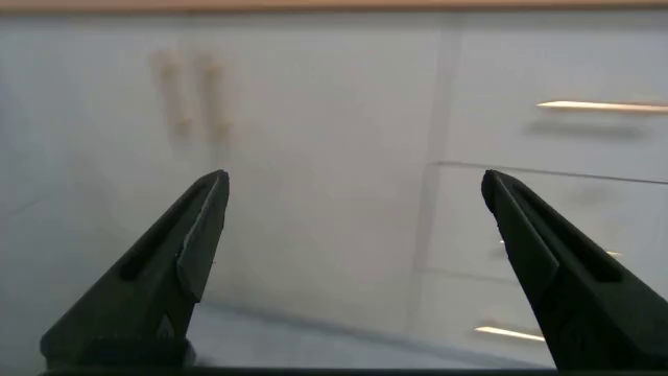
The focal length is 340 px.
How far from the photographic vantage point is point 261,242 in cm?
75.5

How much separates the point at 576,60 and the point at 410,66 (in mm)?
213

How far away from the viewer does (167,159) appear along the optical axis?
27.14 inches

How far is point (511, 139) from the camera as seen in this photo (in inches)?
20.31

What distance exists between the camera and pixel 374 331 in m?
0.817

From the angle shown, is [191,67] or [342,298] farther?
[342,298]

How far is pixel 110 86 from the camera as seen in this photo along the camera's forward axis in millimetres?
634

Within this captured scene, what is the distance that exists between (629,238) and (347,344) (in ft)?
1.916

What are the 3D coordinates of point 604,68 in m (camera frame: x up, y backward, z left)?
(0.154, -0.444, -0.354)

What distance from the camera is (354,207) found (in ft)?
2.119

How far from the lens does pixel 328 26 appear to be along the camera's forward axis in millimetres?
497

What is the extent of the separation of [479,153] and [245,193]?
43.7cm

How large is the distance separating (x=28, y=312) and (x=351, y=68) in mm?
902

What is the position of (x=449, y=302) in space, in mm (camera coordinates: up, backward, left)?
(-240, -709, -240)

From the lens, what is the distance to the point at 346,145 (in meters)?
0.587

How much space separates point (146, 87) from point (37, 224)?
18.15 inches

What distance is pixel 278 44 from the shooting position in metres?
0.527

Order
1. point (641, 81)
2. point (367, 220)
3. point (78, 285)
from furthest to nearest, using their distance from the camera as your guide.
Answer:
point (78, 285), point (367, 220), point (641, 81)

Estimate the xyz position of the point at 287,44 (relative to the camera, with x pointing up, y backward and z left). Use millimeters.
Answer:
(218, -524, 70)

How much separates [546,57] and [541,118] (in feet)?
0.276

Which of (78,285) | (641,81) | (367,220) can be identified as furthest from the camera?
(78,285)

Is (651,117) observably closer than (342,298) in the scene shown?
Yes

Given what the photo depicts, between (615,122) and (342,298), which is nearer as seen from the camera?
(615,122)
